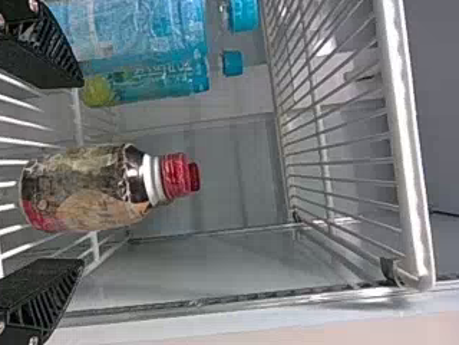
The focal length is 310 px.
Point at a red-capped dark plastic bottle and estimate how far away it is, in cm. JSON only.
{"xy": [92, 189], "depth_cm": 23.2}
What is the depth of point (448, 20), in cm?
39.1
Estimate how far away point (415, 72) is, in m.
0.46
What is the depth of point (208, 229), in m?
0.56
